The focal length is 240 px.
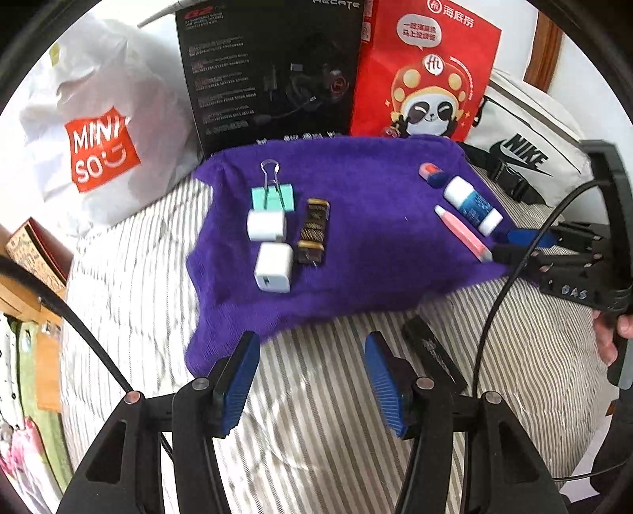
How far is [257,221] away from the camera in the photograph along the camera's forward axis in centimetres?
20.6

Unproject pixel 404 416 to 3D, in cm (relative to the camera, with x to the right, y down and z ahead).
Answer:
(3.0, 4.6, 6.5)

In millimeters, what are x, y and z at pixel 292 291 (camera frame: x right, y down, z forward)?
(-17, 14, 201)

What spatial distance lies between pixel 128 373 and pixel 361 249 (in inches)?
9.90

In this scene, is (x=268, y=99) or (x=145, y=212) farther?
(x=145, y=212)

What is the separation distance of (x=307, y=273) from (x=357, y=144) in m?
0.189

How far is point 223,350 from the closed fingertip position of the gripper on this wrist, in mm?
67

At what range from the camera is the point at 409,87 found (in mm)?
237

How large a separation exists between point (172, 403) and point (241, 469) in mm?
125

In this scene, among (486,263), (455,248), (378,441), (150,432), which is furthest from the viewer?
(455,248)

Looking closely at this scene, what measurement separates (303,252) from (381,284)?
74 millimetres

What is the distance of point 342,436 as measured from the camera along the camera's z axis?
0.150 metres

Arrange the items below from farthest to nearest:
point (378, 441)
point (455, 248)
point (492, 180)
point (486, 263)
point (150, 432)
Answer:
point (492, 180) > point (455, 248) > point (486, 263) > point (378, 441) > point (150, 432)

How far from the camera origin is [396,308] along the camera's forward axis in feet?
0.640

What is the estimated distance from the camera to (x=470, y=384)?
0.165 m

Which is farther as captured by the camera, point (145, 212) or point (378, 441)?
point (145, 212)

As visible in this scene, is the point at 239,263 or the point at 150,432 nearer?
the point at 150,432

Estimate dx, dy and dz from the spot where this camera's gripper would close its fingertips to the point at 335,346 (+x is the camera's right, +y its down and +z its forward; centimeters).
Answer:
(1.9, 2.3, 5.5)

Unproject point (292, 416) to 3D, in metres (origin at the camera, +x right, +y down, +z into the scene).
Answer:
(-0.014, 0.105, 0.157)

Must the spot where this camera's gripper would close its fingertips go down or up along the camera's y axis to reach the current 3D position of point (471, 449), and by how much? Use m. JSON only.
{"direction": "down", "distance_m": 0.023}

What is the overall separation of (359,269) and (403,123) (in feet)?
0.799

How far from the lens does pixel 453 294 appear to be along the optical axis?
0.209 metres

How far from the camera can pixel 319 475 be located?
0.436 feet

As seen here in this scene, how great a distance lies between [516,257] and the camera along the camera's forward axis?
6.10 inches

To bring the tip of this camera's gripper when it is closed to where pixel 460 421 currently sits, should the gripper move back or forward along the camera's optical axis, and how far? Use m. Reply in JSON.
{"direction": "back", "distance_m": 0.071}

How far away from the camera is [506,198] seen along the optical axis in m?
0.301

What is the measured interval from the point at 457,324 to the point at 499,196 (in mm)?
271
